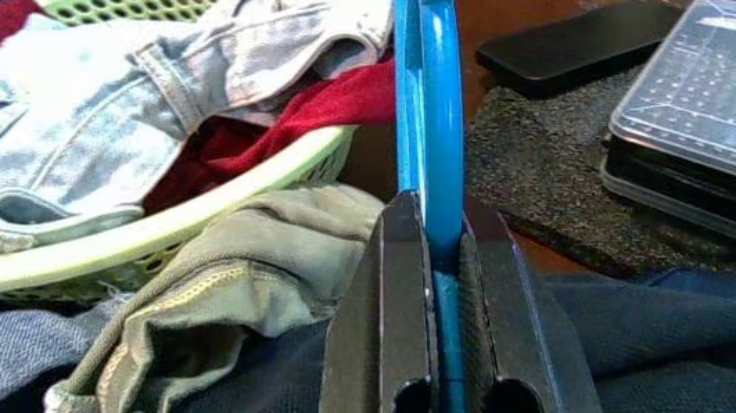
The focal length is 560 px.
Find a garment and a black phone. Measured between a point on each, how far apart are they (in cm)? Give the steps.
Garment: at (268, 272), depth: about 16.0 cm
Black phone: at (542, 61), depth: about 36.5 cm
Offset across the image: about 16.0 cm
Depth offset = 36.5 - 16.0 = 20.5 cm
Total distance = sqrt(offset across the image^2 + depth offset^2) = sqrt(16.0^2 + 20.5^2) = 26.0 cm
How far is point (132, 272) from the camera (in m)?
0.189
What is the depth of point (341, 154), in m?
0.251
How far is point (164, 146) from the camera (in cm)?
24.9
